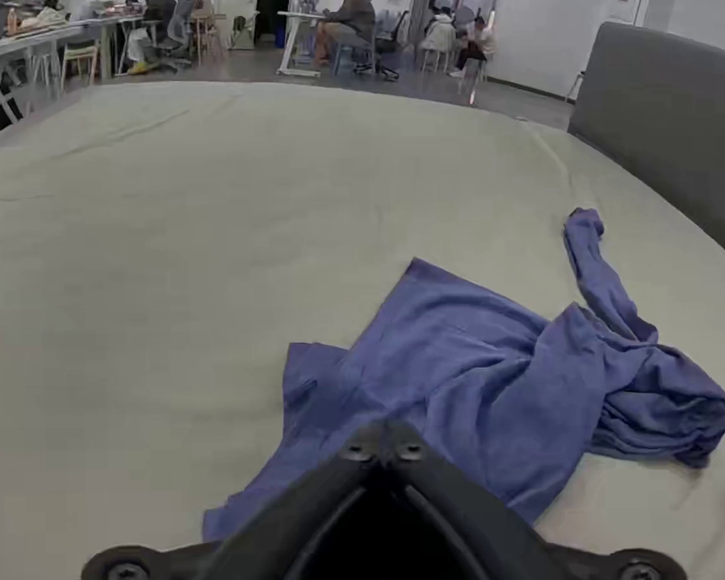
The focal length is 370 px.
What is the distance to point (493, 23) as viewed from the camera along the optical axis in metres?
5.48

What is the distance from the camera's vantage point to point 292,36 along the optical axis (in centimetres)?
341.6

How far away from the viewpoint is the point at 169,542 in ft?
0.59

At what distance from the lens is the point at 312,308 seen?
14.01 inches

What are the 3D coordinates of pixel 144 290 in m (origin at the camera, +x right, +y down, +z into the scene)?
(-0.221, 0.004, 0.338)

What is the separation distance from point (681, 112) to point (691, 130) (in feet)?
0.22

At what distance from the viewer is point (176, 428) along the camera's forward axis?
242mm

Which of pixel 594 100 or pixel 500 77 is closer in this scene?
pixel 594 100

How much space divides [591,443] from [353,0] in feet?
14.02

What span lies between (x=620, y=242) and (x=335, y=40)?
3.85 metres

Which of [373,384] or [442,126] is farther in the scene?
[442,126]

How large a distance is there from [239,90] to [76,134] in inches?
20.96

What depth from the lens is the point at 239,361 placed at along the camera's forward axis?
0.30 meters

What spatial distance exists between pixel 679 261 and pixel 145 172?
988mm

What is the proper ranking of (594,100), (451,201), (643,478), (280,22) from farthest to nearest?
(280,22), (594,100), (451,201), (643,478)

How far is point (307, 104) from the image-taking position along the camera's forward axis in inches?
36.45

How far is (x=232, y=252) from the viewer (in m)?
0.40

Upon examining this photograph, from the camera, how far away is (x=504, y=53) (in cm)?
590.2

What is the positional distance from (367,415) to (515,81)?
316.19 inches

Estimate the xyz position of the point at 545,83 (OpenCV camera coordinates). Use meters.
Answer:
(3.806, -4.275, 6.334)

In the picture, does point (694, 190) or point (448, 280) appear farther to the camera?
point (694, 190)

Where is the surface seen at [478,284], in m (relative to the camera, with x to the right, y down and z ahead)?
(0.133, -0.005, 0.417)

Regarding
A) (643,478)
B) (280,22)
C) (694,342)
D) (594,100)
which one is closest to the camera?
(643,478)
